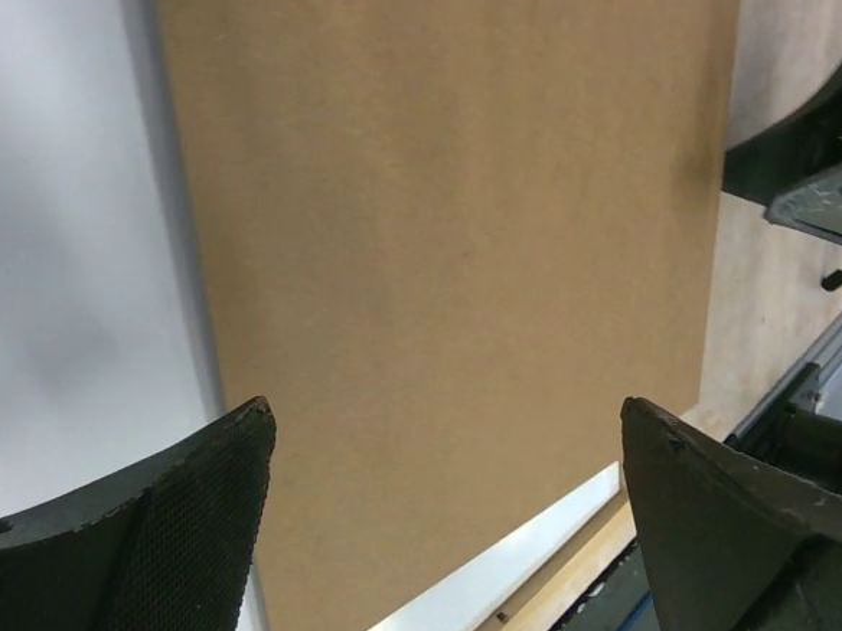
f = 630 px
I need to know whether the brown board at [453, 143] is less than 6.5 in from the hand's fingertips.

Yes.

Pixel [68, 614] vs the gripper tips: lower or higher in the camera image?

Lower.

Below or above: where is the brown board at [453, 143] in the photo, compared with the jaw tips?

Above.

